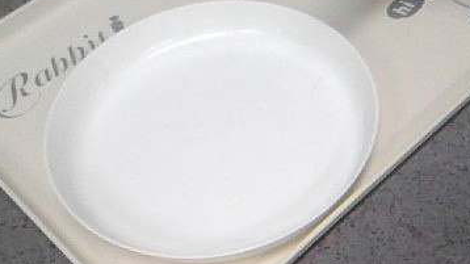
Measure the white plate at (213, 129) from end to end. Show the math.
Actual size ≈ 18.2 cm
Endpoints: (46, 130), (376, 130)
Apparent size = 376 - 46 = 330 px
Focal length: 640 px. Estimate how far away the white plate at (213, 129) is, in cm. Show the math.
Distance from the camera = focal length · actual size / apparent size = 640 · 18.2 / 330 = 35.3 cm
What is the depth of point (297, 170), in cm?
35.1
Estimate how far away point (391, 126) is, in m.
0.367
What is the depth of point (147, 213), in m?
0.344
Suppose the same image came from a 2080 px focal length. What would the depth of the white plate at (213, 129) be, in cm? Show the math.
Distance from the camera = focal length · actual size / apparent size = 2080 · 18.2 / 330 = 114.7 cm
